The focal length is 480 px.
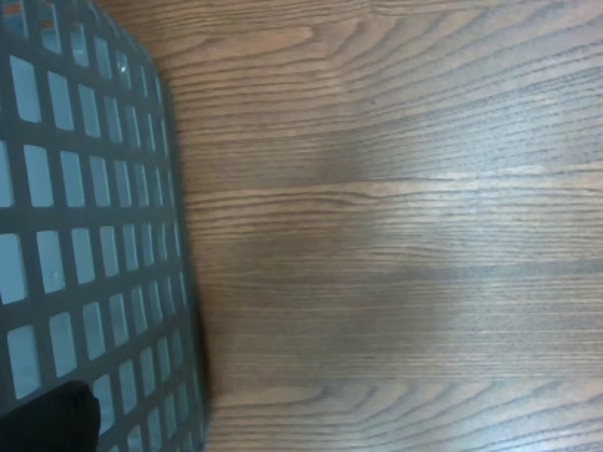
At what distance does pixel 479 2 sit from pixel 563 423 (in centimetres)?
32.3

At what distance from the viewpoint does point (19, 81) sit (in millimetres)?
200

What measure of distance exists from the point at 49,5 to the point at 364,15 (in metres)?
0.215

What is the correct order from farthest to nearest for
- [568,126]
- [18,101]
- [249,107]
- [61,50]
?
[249,107]
[568,126]
[61,50]
[18,101]

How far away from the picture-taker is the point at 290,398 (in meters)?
0.389

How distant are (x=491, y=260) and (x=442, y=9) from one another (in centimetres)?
19.0

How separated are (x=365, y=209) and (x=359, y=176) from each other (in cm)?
2.5

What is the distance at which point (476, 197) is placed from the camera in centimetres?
34.9

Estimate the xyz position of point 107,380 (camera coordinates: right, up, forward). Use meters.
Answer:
(-0.035, -0.028, 0.089)

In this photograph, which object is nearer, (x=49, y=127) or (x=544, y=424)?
(x=49, y=127)

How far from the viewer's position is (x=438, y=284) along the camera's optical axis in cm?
35.8

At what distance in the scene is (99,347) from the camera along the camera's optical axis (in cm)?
23.1

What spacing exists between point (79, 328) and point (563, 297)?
316mm

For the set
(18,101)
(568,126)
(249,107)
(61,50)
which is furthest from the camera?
(249,107)

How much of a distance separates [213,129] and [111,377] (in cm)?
32.0

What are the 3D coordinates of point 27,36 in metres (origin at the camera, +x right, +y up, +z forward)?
(-0.111, 0.077, 0.210)

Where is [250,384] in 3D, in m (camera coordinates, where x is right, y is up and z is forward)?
(-0.041, -0.130, 0.396)

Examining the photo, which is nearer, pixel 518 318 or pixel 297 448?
pixel 518 318

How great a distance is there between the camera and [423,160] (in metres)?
0.357

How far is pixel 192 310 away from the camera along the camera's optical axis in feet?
1.258

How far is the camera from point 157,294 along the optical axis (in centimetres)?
30.7

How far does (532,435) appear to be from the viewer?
0.348 metres

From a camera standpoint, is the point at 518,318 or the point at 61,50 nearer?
the point at 61,50
